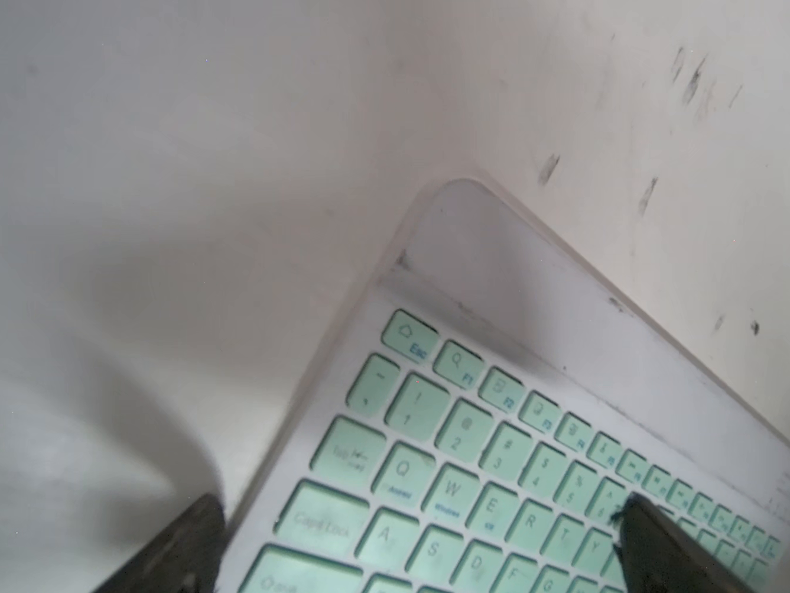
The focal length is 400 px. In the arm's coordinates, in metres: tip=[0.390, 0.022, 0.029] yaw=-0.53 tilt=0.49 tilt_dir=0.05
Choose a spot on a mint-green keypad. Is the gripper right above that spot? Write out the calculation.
Mint-green keypad: at (409, 336)
Going straight down, the gripper lands at: (397, 473)
Error right in the image ≈ 0.004 m
Error up in the image ≈ 0.036 m
Image right, in the arm's axes = (cos(yaw), sin(yaw)) = (cos(-0.53), sin(-0.53)) = (0.863, -0.506)
Image up, in the arm's axes = (-sin(yaw), cos(yaw)) = (0.506, 0.863)
Move = error right × image right + error up × image up = 0.004 × (0.863, -0.506) + 0.036 × (0.506, 0.863) = (0.022, 0.029) m
Target = tip + move = (0.390, 0.022) + (0.022, 0.029) = (0.412, 0.051) m
Distance to move = √(0.022² + 0.029²) = 0.036 m
Lined up (within 0.02 m)? 0.036 ≥ 0.02, so no
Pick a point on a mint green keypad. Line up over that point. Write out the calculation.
Mint green keypad: at (468, 425)
Going straight down, the gripper lands at: (397, 473)
Error right in the image ≈ 0.022 m
Error up in the image ≈ 0.008 m
Image right, in the arm's axes = (cos(yaw), sin(yaw)) = (cos(-0.53), sin(-0.53)) = (0.863, -0.506)
Image up, in the arm's axes = (-sin(yaw), cos(yaw)) = (0.506, 0.863)
Move = error right × image right + error up × image up = 0.022 × (0.863, -0.506) + 0.008 × (0.506, 0.863) = (0.023, -0.004) m
Target = tip + move = (0.390, 0.022) + (0.023, -0.004) = (0.413, 0.018) m
Distance to move = √(0.023² + (-0.004)²) = 0.023 m
Lined up before moving (within 0.02 m)? 0.023 ≥ 0.02, so no
